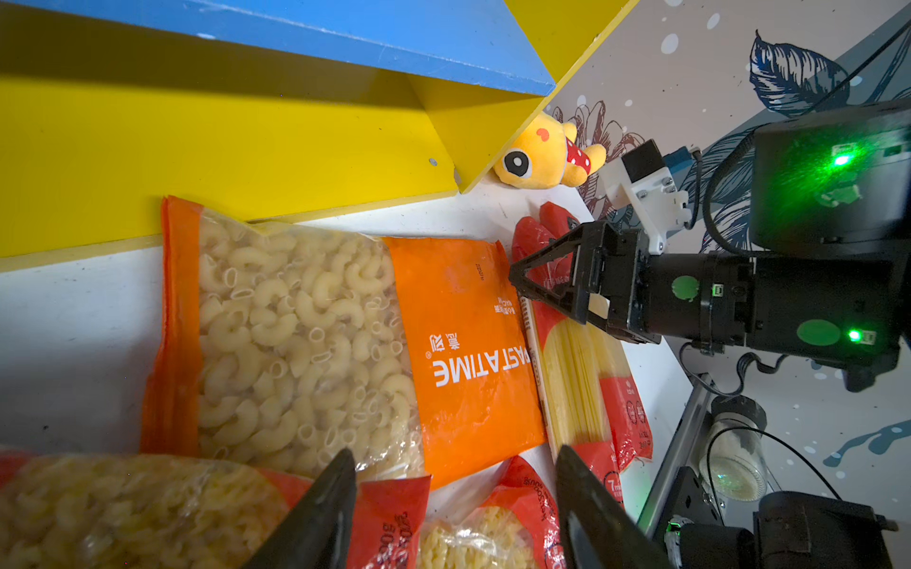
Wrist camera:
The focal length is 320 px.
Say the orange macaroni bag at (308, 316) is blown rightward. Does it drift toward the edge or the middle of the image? the middle
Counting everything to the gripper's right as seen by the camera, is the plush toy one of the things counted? yes
